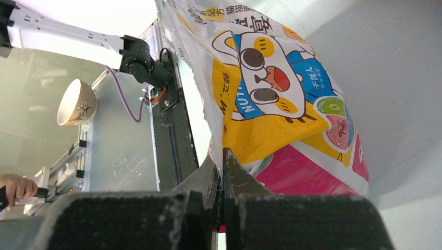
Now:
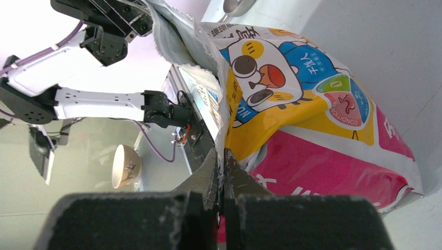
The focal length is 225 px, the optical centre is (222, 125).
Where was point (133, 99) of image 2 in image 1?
[110, 41]
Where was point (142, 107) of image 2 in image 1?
[121, 51]
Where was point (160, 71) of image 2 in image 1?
[146, 15]
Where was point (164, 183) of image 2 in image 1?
[119, 137]
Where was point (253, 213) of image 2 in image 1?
on the gripper
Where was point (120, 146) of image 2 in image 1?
[77, 81]
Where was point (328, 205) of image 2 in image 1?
on the gripper
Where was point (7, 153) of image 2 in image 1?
out of view
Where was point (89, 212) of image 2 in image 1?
on the gripper
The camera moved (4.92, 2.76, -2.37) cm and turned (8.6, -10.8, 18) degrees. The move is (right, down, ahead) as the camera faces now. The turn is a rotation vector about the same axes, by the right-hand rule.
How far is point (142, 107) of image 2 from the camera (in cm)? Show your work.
In image 1: (121, 51)
Lens distortion: small
Without the rotation = (121, 51) rotated by (-8.6, 10.8, -18) degrees = (159, 115)
Disparity in x = 159 - 142 = 17 px
Pixels from centre = 159 - 222 = -63 px
Depth = (focal length × move right - pixels from centre × move ahead) / disparity = (225 × 4.92 - (-63) × (-2.37)) / 17 = (1107 - 149.31) / 17 = 957.69 / 17 = 56.3 cm
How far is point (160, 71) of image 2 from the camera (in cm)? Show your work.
In image 1: (146, 15)
Lens distortion: small
Without the rotation = (146, 15) rotated by (-8.6, 10.8, -18) degrees = (171, 78)
Disparity in x = 171 - 160 = 11 px
Pixels from centre = 171 - 222 = -51 px
Depth = (focal length × move right - pixels from centre × move ahead) / disparity = (225 × 4.92 - (-51) × (-2.37)) / 11 = (1107 - 120.87) / 11 = 986.13 / 11 = 89.6 cm
